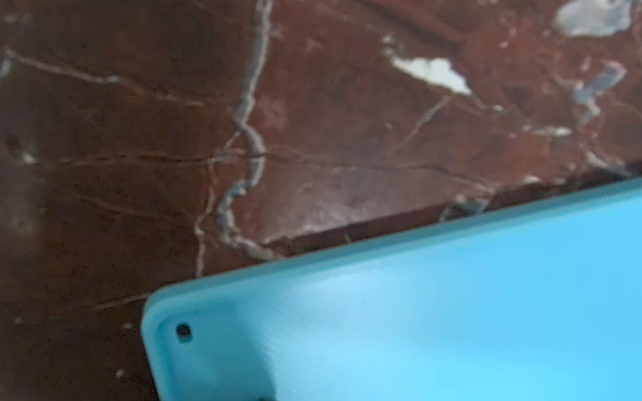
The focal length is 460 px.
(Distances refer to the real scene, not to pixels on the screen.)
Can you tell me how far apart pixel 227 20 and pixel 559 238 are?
74mm

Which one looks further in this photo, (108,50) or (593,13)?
(593,13)

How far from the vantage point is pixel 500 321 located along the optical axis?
10.7cm

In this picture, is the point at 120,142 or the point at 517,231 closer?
the point at 120,142

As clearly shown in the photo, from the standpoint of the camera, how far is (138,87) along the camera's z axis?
0.221 feet

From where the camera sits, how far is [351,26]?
7.5 centimetres

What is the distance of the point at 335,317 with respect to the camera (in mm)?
96

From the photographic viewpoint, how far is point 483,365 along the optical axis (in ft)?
0.362

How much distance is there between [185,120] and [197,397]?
5.4 centimetres

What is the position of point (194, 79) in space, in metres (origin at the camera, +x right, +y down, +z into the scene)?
(-0.020, -0.018, 0.070)

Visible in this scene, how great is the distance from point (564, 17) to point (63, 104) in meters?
0.082

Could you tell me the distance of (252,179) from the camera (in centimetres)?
8.0

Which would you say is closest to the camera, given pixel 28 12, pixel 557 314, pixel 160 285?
pixel 28 12

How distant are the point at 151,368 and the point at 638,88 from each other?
101 millimetres

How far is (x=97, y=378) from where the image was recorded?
0.087m

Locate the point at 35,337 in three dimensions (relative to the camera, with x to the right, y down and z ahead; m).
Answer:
(-0.053, 0.024, 0.079)

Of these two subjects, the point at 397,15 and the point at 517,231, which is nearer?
the point at 397,15

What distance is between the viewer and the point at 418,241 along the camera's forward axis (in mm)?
94

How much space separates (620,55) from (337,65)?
0.049 meters

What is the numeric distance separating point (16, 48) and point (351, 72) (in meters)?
0.052

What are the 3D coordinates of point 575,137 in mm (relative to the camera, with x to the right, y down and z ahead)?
(44, -11, 96)

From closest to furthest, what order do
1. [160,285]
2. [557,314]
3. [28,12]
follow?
[28,12]
[160,285]
[557,314]

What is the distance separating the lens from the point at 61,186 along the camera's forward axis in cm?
7.0
